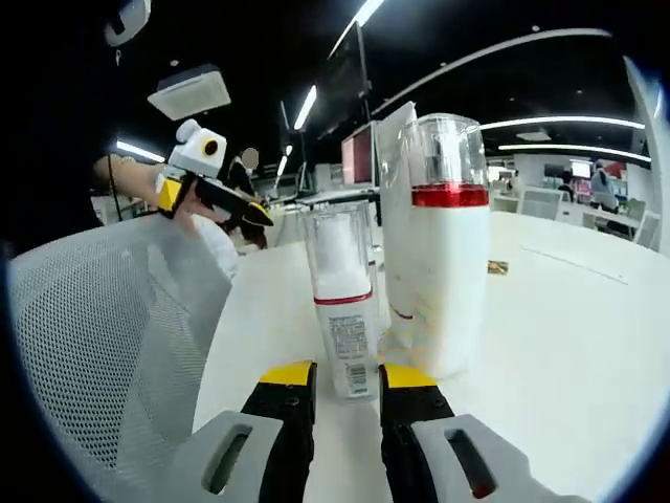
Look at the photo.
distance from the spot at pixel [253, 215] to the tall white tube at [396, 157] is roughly 22.1cm
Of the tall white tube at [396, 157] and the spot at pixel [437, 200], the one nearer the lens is the spot at pixel [437, 200].
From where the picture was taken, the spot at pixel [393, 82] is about 286.8cm away.
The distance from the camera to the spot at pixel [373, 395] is 12.2cm.
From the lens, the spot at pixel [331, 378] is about 15.2cm away.
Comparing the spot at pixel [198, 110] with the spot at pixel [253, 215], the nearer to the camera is the spot at pixel [253, 215].
